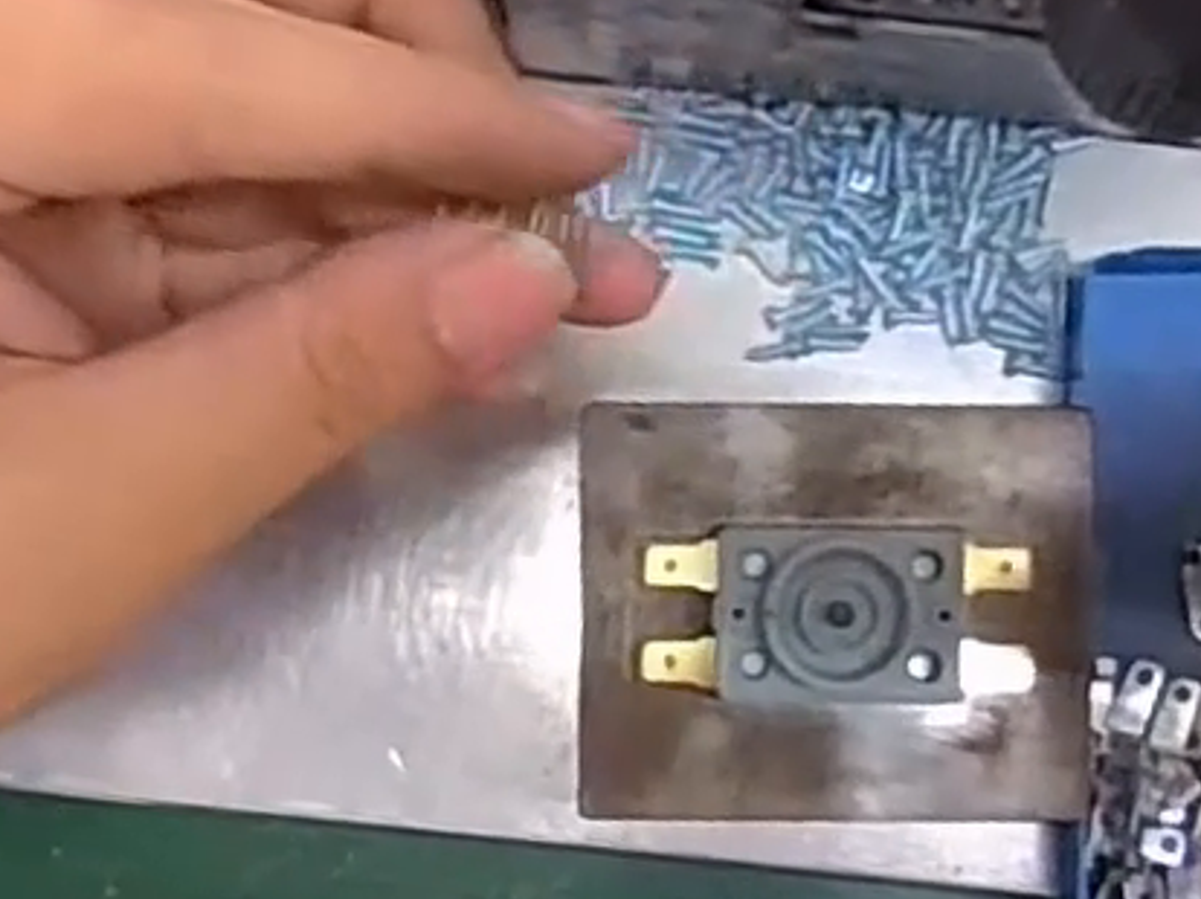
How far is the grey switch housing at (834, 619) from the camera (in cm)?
25.8
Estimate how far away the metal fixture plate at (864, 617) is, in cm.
26.5
